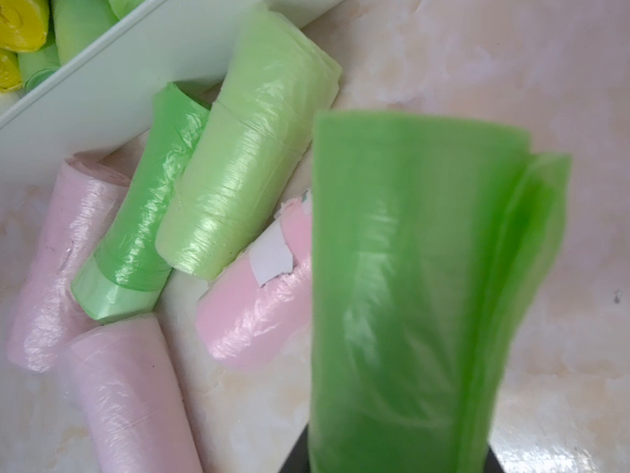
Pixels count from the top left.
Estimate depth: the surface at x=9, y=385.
Around 38cm
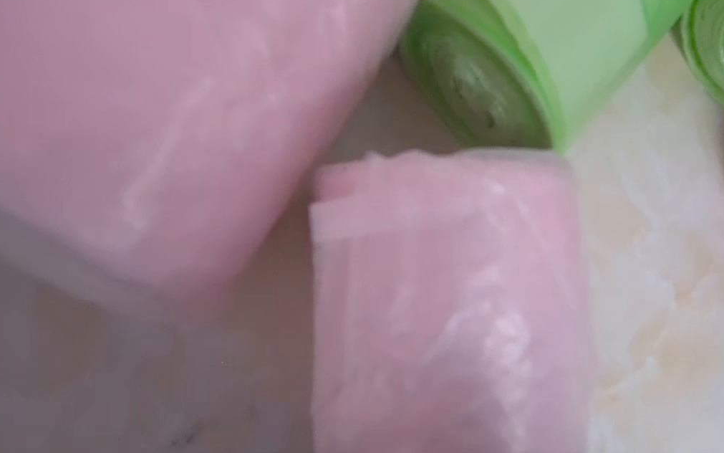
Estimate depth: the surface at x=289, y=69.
Around 6cm
